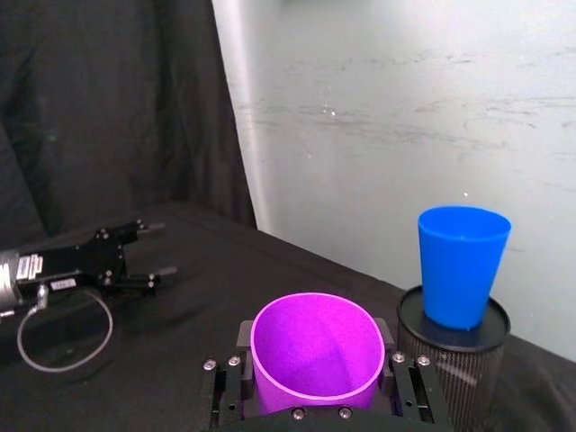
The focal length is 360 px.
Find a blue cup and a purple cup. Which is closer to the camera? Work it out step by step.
Blue cup: pixel (459, 274), depth ≈ 24.7 cm
Purple cup: pixel (317, 344), depth ≈ 16.8 cm
Compare the depths: 16.8 < 24.7
Closer to the camera: purple cup
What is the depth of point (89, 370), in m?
0.391
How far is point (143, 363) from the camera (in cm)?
39.5
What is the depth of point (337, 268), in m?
0.544
